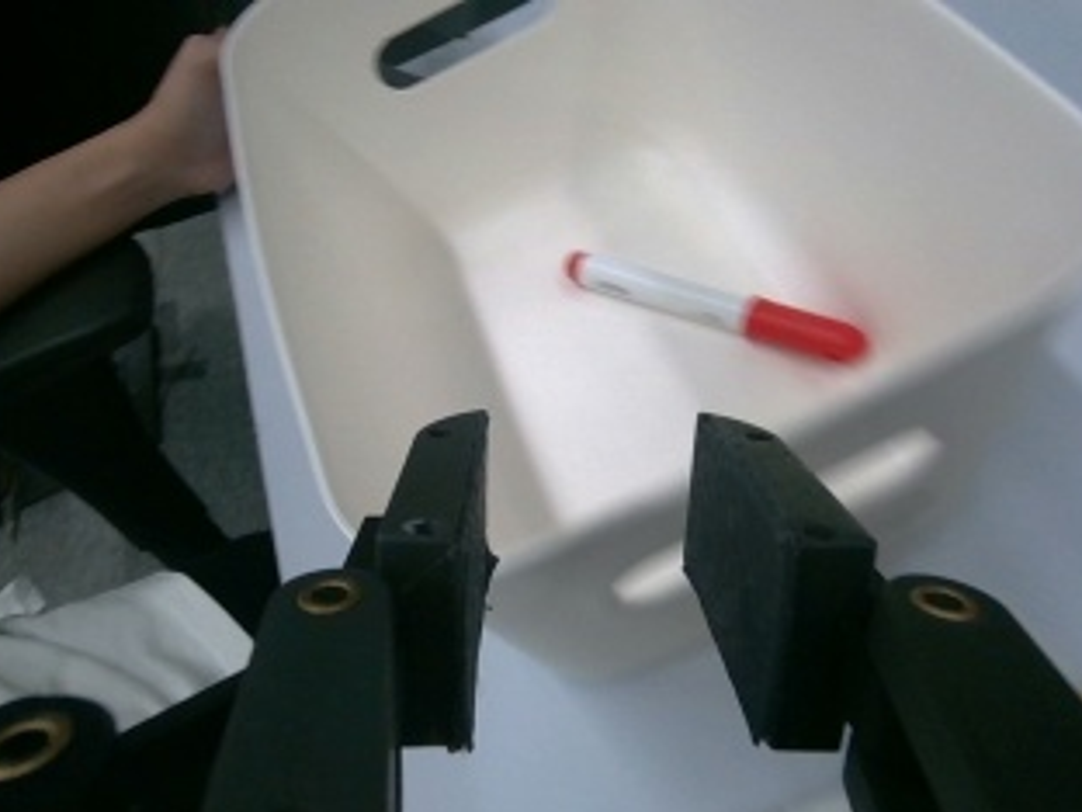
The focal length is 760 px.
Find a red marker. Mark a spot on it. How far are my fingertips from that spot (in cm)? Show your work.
Where the fingertips would meet: pixel (575, 460), depth ≈ 11.2 cm
Red marker: pixel (768, 320), depth ≈ 30.2 cm
Ahead = object depth - fingertip depth = 30.2 - 11.2 = 19.0 cm
Right of the fingertips ≈ 9.2 cm
Down from the fingertips ≈ -4.5 cm
Total distance = √(ahead² + right² + down²) = √(19.0² + 9.2² + (-4.5)²) = 21.6 cm
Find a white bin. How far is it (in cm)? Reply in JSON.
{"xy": [809, 150], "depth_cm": 27.9}
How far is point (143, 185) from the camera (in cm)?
43.6
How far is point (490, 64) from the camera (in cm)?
33.5
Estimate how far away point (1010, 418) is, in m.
0.275
